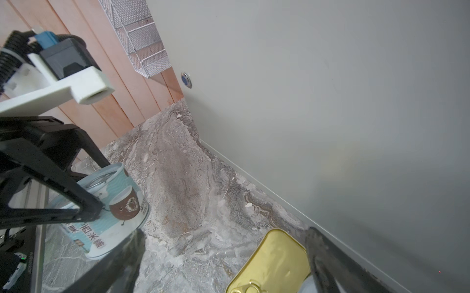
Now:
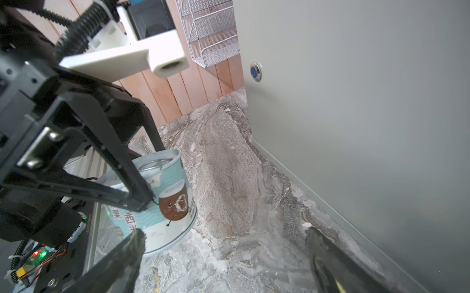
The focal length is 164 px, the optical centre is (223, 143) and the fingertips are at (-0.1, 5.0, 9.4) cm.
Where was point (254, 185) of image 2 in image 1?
[205, 181]
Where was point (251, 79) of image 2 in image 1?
[184, 86]
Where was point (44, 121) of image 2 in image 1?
out of view
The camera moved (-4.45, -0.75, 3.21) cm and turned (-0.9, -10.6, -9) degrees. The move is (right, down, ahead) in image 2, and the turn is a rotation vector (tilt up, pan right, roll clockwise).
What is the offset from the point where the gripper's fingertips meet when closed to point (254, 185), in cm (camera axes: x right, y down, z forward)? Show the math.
Match in image 1: (205, 181)
Lens distortion: small
Without the rotation = (205, 181) rotated by (0.9, 10.6, 9) degrees = (230, 177)
Disparity in x = 230 - 254 = -24 px
Pixels from centre = 230 - 223 = 7 px
Depth = (focal length * move right - pixels from centre * move ahead) / disparity = (164 * (-4.45) - 7 * 3.21) / (-24) = (-729.8 - 22.47) / (-24) = -752.27 / (-24) = 31.3 cm
Right of the camera ≈ 5.9 cm
Down from the camera ≈ 7.5 cm
From the fingertips = (right, down, depth) - fingertips = (5.9, 7.5, 31.3) - (-0.1, 5.0, 9.4) = (6.0, 2.5, 21.9) cm
If I closed now, would that point be between the fingertips? no
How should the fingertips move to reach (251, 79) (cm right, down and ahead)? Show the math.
Match in image 1: (184, 86)
Lens distortion: small
Without the rotation = (184, 86) rotated by (0.9, 10.6, 9) degrees = (224, 81)
Disparity in x = 224 - 251 = -27 px
Pixels from centre = 224 - 223 = 1 px
Depth = (focal length * move right - pixels from centre * move ahead) / disparity = (164 * (-4.45) - 1 * 3.21) / (-27) = (-729.8 - 3.21) / (-27) = -733.01 / (-27) = 27.1 cm
Right of the camera ≈ 4.5 cm
Down from the camera ≈ -10.0 cm
From the fingertips = (right, down, depth) - fingertips = (4.5, -10.0, 27.1) - (-0.1, 5.0, 9.4) = (4.6, -15.0, 17.7) cm
If I closed now, would that point be between the fingertips? no
